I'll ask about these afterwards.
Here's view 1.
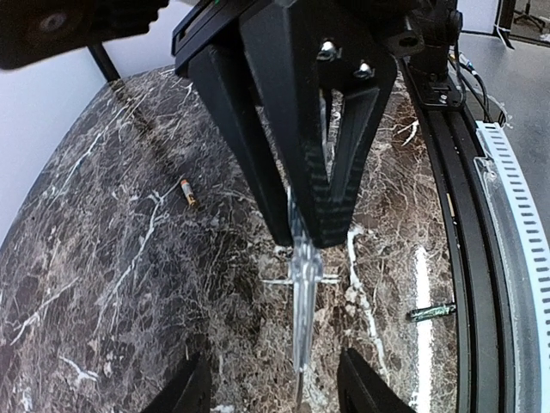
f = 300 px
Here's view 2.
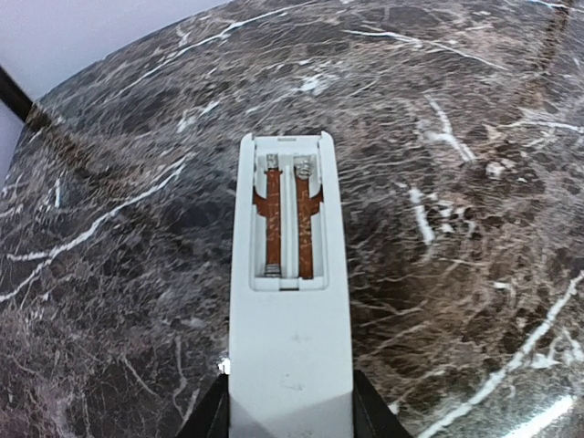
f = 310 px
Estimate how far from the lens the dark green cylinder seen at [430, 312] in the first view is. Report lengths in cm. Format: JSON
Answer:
{"result_cm": 21.1}
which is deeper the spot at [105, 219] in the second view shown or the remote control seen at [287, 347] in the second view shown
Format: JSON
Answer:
{"result": "spot at [105, 219] in the second view shown"}
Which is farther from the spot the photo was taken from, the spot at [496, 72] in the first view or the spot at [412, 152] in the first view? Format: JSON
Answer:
{"result": "spot at [496, 72] in the first view"}
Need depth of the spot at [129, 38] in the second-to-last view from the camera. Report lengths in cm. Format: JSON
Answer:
{"result_cm": 63.5}
